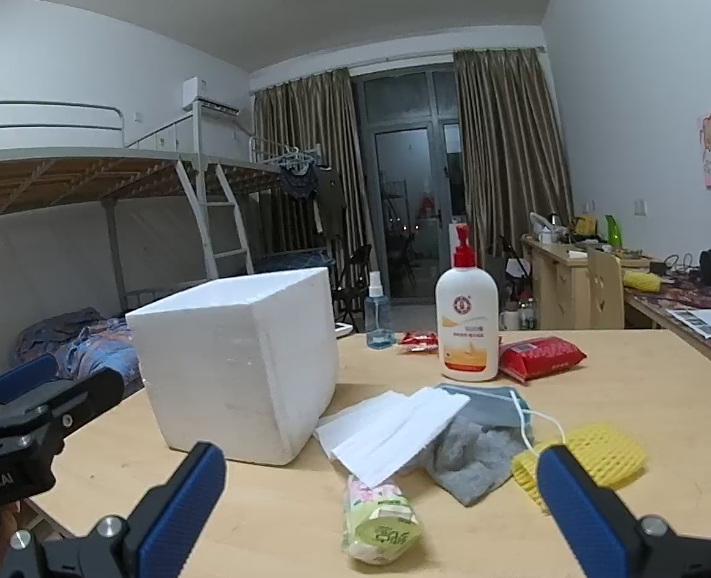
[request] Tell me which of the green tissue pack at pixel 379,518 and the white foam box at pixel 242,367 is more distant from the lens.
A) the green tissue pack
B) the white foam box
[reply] B
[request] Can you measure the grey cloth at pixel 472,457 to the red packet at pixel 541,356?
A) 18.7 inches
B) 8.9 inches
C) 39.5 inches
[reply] B
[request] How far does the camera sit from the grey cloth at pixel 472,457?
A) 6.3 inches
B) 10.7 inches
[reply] B
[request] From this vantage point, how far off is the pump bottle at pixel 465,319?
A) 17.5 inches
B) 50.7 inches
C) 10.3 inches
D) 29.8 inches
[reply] A
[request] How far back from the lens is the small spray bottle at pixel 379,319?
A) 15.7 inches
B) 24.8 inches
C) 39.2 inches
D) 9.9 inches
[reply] B
